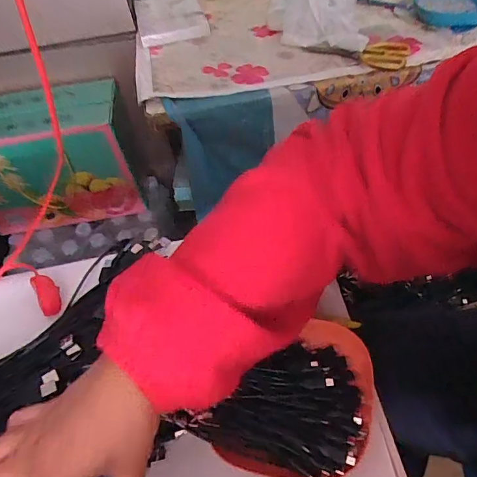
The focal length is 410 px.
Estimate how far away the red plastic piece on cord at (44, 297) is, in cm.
45.5
